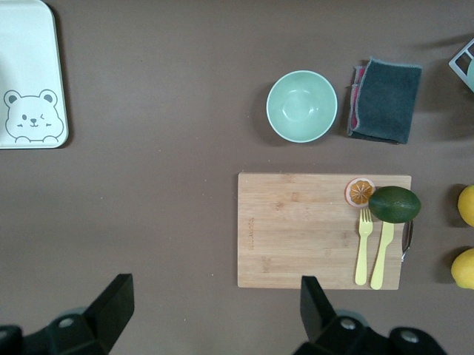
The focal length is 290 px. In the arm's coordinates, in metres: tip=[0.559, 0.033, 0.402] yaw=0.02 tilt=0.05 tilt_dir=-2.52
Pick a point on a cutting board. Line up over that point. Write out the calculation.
Cutting board: at (296, 229)
Spot straight below the gripper: (240, 179)
Offset right in the picture ~ 0.110 m
Offset up in the picture ~ -0.100 m
Picture right, in the arm's axes = (cos(yaw), sin(yaw)) = (cos(0.02), sin(0.02)) = (1.000, 0.020)
Picture up, in the arm's axes = (-sin(yaw), cos(yaw)) = (-0.020, 1.000)
Move = offset right * picture right + offset up * picture up = 0.110 * (1.000, 0.020) + (-0.100) * (-0.020, 1.000) = (0.112, -0.098) m
Goal = tip + move = (0.559, 0.033) + (0.112, -0.098) = (0.671, -0.065) m
Distance to move = sqrt(0.112**2 + (-0.098)**2) = 0.149 m
Lined up before the move (within 0.02 m)? 0.149 >= 0.02, so no
